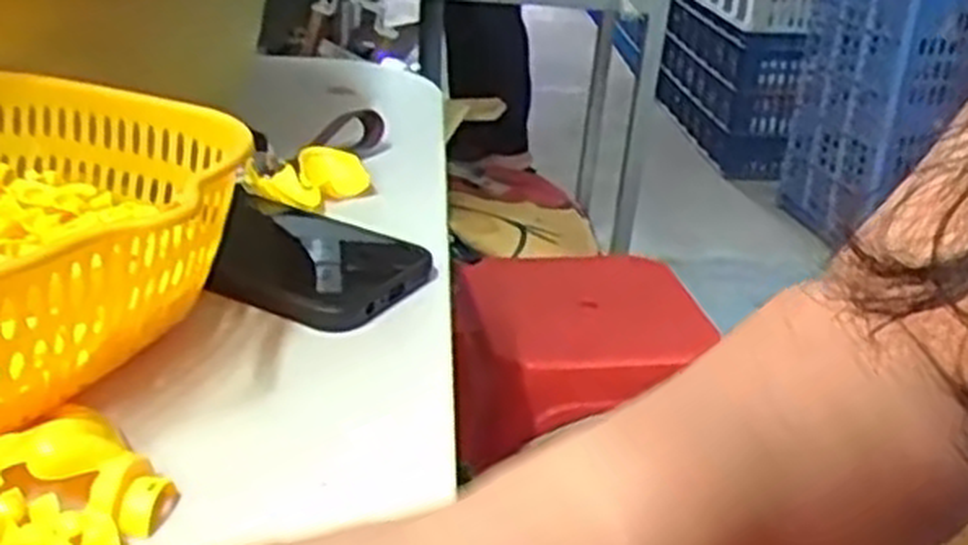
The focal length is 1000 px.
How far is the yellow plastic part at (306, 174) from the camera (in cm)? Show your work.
Edges: (243, 187), (367, 170)
Physical span ≈ 7.0 cm
Span in pixels = sqrt((367 - 243)^2 + (187 - 170)^2) = 125 px
Distance from the camera = focal length * physical span / span in pixels = 1000 * 7.0 / 125 = 56.0 cm
